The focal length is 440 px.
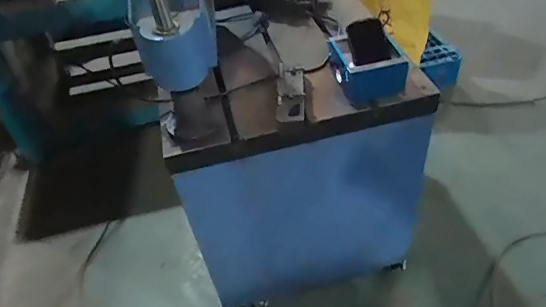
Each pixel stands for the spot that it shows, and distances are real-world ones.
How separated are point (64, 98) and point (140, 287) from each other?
1446 millimetres

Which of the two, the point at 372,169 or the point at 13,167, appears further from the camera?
the point at 13,167

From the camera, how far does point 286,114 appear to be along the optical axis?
87.1 cm

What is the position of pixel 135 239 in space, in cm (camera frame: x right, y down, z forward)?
(-50.4, 31.7, 160.5)

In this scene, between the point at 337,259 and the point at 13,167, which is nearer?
the point at 337,259

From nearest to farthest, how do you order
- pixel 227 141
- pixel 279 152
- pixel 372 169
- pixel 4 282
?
pixel 227 141 < pixel 279 152 < pixel 372 169 < pixel 4 282

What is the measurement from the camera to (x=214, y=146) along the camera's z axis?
0.893 metres

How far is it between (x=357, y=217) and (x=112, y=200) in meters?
1.086

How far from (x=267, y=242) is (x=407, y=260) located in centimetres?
50.8

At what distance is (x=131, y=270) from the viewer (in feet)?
5.100

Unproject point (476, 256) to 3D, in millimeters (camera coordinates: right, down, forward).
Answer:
(676, 344, 1457)

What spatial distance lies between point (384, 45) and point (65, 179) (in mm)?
1493

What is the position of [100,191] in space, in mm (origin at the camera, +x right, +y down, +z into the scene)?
(-735, 161, 1866)

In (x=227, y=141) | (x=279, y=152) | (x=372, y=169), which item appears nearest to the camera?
(x=227, y=141)

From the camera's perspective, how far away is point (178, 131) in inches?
35.57

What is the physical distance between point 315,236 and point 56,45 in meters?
1.743

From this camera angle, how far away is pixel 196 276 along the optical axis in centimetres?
157.7

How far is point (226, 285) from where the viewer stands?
4.478ft

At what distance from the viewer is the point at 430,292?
1.504m

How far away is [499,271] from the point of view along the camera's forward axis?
145.4cm

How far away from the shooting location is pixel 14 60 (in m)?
2.240

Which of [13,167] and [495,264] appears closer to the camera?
[495,264]

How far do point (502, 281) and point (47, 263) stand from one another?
158.7 cm
